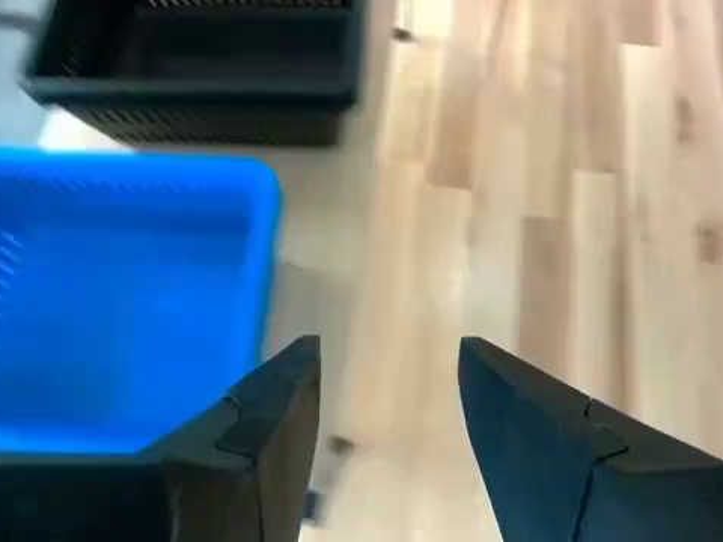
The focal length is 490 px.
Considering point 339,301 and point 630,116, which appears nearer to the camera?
point 339,301

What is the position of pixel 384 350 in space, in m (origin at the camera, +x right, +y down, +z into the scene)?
(0.018, 0.062, 0.385)

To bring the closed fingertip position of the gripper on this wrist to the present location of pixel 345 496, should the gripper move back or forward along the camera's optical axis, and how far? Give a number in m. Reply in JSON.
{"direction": "forward", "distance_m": 0.242}

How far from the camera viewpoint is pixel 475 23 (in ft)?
1.609

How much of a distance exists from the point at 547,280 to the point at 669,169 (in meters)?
0.155

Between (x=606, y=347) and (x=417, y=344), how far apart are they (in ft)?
0.478

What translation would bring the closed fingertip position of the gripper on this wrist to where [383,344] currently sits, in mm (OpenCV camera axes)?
(9, 38, 277)

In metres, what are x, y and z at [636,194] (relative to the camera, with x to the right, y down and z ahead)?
(0.236, -0.065, 0.421)

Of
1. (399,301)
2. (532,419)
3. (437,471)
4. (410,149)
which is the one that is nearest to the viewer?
(532,419)

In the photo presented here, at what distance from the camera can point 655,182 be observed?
42.4 cm

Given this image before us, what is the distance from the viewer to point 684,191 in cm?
42.0

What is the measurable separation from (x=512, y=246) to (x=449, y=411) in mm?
146

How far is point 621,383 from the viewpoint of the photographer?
0.370m

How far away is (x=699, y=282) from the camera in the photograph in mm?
393

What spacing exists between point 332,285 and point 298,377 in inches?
12.74

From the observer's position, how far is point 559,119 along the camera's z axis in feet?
1.472

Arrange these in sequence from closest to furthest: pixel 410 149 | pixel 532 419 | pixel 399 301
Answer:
pixel 532 419 < pixel 399 301 < pixel 410 149

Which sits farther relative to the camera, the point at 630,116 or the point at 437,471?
the point at 630,116

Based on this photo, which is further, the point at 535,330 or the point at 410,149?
the point at 410,149

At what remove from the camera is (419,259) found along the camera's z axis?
40.9cm

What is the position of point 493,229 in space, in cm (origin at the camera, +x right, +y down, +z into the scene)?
(11.2, -3.5, 41.5)

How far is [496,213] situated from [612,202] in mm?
99

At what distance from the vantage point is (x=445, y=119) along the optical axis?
45.4cm

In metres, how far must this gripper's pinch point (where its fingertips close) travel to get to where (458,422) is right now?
0.280

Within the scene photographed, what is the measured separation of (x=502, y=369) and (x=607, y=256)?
0.364m

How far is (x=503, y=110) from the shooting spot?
454 mm

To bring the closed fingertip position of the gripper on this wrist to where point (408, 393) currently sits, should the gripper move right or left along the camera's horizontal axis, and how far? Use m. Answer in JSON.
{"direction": "right", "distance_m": 0.028}
